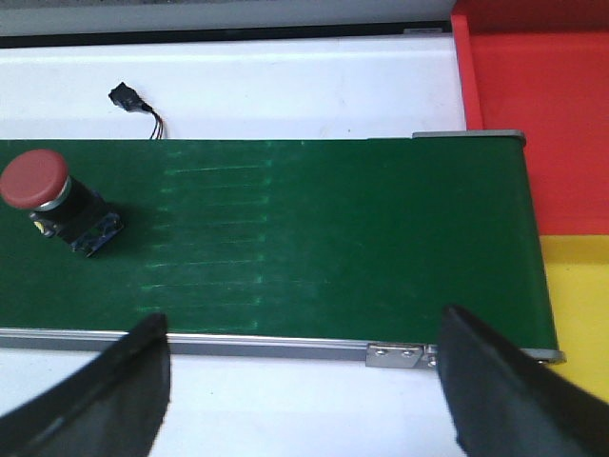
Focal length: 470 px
Query: Which border of the image, left or right, is farther from the red button at 32,180?
[a] right
[b] left
Result: [a] right
Query: If you were moving the yellow tray at 576,259 instead, would you move it right or left, as the camera sees it, to put it dead centre?
[a] right
[b] left
Result: [b] left
Query: Would shoving the yellow tray at 576,259 leftward bring it closer to the middle of the picture?
[a] yes
[b] no
Result: [a] yes
